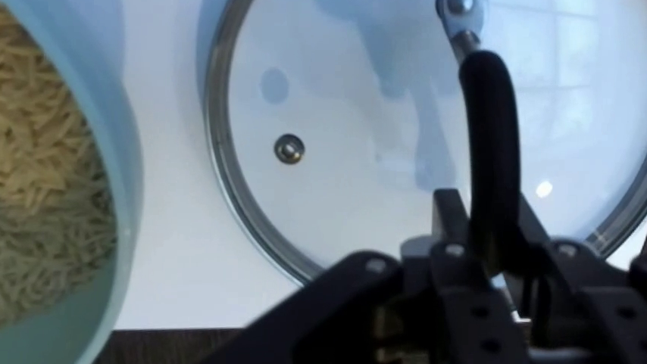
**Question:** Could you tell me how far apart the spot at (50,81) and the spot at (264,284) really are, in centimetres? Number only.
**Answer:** 10.7

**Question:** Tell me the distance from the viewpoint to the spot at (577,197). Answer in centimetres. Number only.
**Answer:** 19.9

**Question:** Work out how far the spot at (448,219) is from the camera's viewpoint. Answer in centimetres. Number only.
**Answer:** 14.4

